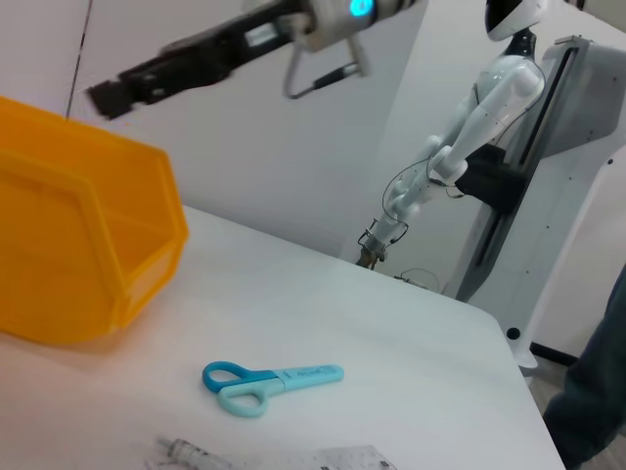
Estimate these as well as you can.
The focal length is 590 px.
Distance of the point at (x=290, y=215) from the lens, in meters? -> 0.804 m
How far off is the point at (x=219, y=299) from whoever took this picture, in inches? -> 21.1 in
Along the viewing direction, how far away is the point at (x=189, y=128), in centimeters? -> 78.1 cm
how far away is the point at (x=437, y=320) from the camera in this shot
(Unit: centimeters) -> 66.1 cm
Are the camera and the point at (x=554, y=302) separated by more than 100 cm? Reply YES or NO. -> YES
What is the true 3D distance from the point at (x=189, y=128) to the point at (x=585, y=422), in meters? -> 1.138 m
